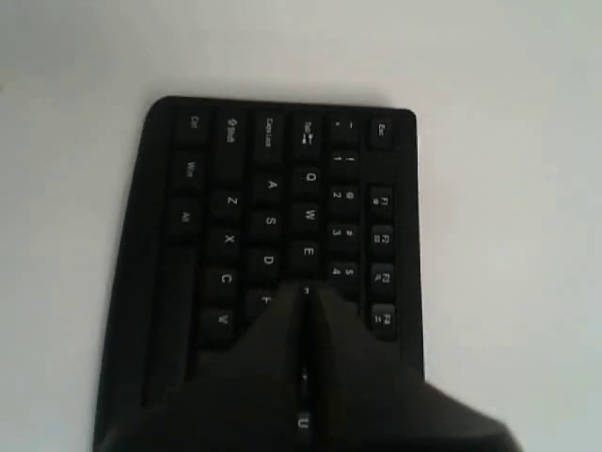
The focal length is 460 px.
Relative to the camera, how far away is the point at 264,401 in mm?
61

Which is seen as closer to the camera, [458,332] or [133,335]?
[133,335]

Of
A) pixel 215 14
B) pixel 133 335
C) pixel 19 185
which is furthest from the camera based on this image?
pixel 215 14

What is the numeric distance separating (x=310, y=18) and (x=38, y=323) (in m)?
0.213

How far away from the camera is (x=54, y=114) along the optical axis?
0.792 ft

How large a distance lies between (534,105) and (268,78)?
15.2 centimetres

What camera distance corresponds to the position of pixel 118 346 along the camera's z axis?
208mm

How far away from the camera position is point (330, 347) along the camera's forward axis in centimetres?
8.1

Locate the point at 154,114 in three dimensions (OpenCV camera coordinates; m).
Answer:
(-0.074, -0.046, 0.234)

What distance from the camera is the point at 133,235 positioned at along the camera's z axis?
0.219 m

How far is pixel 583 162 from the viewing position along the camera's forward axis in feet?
0.857

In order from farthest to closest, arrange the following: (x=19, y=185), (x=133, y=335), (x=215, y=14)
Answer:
(x=215, y=14) > (x=19, y=185) > (x=133, y=335)

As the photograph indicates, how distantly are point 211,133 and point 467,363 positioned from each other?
17.1 centimetres

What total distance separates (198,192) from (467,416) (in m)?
0.182

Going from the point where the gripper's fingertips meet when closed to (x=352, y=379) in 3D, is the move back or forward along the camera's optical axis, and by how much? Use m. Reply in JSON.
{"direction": "back", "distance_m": 0.050}

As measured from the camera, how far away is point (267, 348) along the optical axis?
0.263ft

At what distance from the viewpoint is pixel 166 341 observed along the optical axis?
0.206m

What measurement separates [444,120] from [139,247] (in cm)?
17.5

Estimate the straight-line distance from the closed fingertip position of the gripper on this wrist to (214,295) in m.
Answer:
0.100

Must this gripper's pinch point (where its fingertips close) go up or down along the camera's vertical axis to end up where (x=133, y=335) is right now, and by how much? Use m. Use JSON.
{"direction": "down", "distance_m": 0.024}

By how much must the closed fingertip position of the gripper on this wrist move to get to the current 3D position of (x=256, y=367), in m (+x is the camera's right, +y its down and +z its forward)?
(-0.009, -0.008, -0.047)

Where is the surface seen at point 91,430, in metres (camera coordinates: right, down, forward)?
(-0.094, 0.101, 0.211)

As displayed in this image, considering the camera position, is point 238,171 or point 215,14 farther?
point 215,14

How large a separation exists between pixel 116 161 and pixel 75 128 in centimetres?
2.7

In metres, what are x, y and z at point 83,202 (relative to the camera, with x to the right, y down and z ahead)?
(-0.109, -0.002, 0.233)

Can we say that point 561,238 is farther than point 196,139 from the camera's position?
Yes

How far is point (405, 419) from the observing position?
0.185 ft
